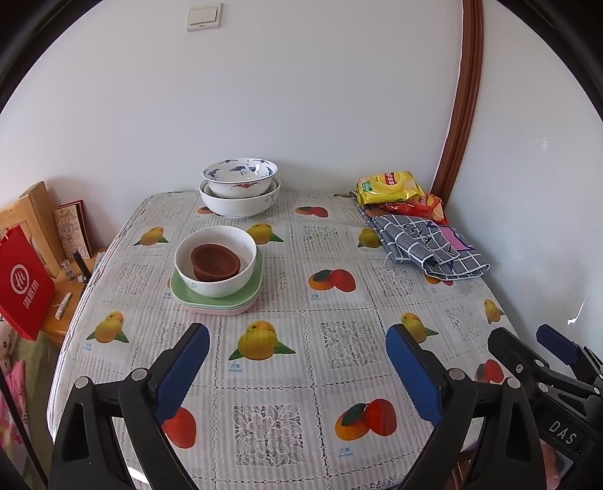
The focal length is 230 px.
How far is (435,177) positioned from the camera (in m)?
0.70

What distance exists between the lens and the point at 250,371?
26.7 cm

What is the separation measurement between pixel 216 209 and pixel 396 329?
45.5 centimetres

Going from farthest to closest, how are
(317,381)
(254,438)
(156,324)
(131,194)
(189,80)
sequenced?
(131,194) > (189,80) > (156,324) > (317,381) > (254,438)

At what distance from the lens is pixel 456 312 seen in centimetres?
36.6

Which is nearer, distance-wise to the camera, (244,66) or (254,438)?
(254,438)

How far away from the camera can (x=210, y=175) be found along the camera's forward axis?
1.684ft

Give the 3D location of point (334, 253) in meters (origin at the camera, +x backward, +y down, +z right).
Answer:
(-0.458, -0.017, 0.074)

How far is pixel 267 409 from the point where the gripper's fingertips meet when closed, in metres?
0.17

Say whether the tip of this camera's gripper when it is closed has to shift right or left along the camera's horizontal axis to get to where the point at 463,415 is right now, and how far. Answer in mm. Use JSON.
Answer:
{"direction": "right", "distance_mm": 53}

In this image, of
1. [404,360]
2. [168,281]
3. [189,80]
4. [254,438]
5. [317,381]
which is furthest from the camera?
[189,80]

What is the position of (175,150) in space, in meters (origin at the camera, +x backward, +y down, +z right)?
(-0.528, -0.314, -0.342)

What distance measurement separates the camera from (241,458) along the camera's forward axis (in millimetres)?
181

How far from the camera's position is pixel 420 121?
22.15 inches

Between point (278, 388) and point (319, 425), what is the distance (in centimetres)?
6.8

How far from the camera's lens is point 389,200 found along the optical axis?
0.57 meters

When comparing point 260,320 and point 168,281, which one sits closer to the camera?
point 260,320

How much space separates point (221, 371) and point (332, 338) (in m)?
0.16

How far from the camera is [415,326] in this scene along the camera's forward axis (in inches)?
13.45

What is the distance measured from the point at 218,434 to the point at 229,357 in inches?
4.15

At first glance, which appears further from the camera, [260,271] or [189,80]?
[189,80]

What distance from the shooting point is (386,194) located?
0.56 m

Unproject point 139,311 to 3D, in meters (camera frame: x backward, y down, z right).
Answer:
(-0.302, 0.078, -0.252)

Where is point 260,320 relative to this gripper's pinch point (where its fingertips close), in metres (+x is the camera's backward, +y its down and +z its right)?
(-0.196, 0.050, -0.054)

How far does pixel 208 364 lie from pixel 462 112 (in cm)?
94.5

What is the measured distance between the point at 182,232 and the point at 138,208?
0.717ft

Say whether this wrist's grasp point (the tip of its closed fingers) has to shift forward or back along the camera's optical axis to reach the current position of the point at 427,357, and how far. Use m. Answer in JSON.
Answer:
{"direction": "back", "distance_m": 0.050}
